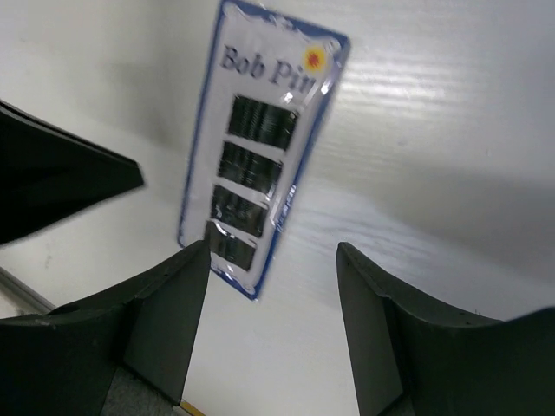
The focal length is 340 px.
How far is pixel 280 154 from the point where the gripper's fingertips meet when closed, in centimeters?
6.2

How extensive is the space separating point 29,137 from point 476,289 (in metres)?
0.222

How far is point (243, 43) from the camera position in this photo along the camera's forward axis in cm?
18.3

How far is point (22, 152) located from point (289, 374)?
0.667 ft

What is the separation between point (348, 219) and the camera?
0.178m

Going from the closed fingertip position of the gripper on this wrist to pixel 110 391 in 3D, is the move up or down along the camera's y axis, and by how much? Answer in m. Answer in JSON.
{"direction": "down", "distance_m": 0.019}

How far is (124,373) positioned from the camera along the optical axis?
0.073 m

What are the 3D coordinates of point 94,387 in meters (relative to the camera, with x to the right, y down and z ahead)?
(-0.036, 0.035, 0.064)

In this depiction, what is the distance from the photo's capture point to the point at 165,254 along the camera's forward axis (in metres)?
0.267

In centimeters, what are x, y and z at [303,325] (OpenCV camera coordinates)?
(1.1, 7.5, 21.2)

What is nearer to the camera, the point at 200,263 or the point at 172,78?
the point at 200,263

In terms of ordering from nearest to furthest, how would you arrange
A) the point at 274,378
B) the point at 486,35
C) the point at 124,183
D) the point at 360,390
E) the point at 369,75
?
the point at 360,390 < the point at 486,35 < the point at 369,75 < the point at 124,183 < the point at 274,378

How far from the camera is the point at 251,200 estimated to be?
208 millimetres

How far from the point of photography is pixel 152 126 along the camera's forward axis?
23.7 cm

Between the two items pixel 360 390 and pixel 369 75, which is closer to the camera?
pixel 360 390

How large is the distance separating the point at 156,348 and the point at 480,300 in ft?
0.456

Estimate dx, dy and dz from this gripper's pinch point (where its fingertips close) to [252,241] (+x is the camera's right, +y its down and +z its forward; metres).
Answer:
(-0.015, 0.004, 0.067)

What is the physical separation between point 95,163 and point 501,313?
21.6 cm

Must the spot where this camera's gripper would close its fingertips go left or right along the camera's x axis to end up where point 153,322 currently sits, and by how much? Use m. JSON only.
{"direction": "left", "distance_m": 0.028}

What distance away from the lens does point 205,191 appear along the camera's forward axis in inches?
8.88

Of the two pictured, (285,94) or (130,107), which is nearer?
(285,94)

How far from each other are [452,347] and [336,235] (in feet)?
0.448

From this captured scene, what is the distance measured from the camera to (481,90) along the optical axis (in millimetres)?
133

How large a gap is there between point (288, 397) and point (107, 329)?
0.207 meters

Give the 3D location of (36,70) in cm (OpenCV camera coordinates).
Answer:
(-21.8, -11.9, 29.5)

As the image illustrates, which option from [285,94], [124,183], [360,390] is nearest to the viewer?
[360,390]

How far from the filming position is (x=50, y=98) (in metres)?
0.295
